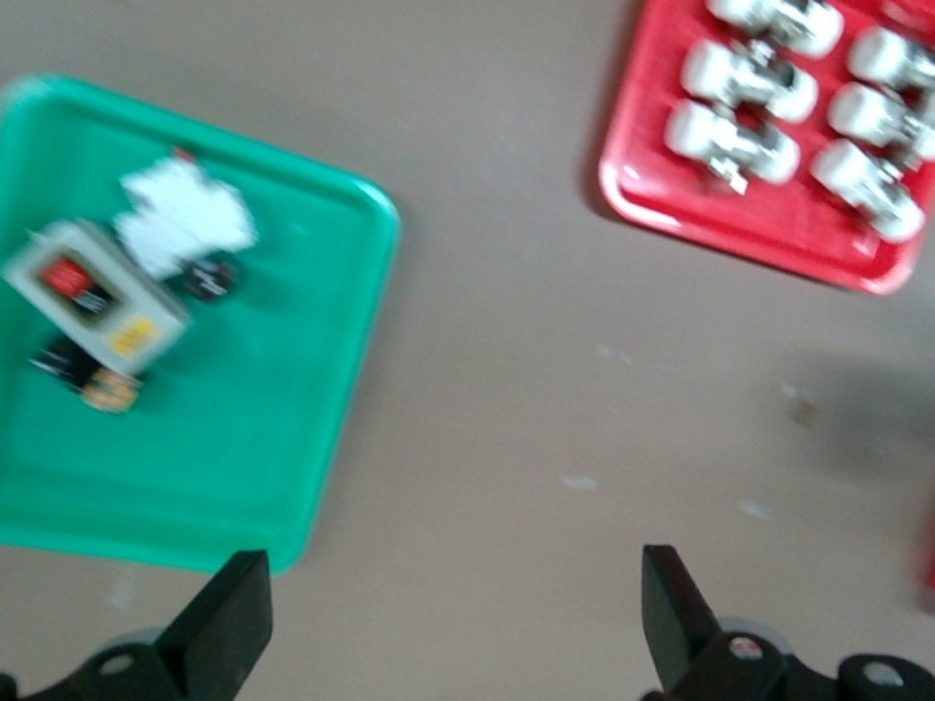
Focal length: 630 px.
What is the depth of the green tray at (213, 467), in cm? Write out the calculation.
Physical size: about 33.0 cm
Edges: (120, 557), (206, 125)
Size in the image = sqrt((206 - 120)^2 + (557 - 125)^2) = 440 px
Depth = focal length * physical size / size in the image = 630 * 33.0 / 440 = 47.2 cm
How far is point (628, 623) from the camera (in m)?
0.65
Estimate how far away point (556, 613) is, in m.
0.62
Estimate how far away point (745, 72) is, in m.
0.51
